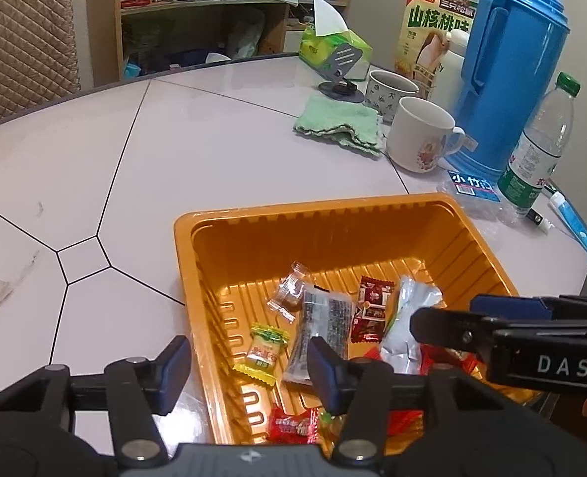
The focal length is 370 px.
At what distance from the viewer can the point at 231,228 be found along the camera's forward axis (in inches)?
11.35

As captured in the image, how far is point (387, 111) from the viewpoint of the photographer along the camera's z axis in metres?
0.573

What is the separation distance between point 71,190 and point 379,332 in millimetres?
359

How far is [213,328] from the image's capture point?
0.235m

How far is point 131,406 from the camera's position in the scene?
7.0 centimetres

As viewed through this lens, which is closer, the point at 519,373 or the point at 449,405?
the point at 449,405

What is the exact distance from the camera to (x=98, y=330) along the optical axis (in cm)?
26.5

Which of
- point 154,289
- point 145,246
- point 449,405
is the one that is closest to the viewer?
point 449,405

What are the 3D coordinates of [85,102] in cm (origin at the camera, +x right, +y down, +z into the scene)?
(-33.3, -22.8, 50.8)

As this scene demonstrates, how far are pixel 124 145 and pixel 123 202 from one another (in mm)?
115

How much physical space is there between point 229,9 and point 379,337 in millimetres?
1459

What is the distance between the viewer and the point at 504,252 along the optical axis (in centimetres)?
43.2

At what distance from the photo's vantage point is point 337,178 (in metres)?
0.461

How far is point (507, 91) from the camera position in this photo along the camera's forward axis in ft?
1.432

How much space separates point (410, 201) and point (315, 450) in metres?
0.311

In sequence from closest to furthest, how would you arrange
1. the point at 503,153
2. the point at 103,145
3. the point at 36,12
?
the point at 103,145, the point at 503,153, the point at 36,12

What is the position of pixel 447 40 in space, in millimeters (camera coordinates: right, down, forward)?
(276, -341, 539)

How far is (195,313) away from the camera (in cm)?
22.2

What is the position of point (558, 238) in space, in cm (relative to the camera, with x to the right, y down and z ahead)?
(43.3, -0.5, 48.8)

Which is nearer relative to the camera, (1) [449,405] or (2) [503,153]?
(1) [449,405]

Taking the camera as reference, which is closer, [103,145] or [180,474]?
[180,474]

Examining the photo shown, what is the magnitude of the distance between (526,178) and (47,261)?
56.9 cm

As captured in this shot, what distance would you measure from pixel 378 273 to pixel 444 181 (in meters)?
0.205
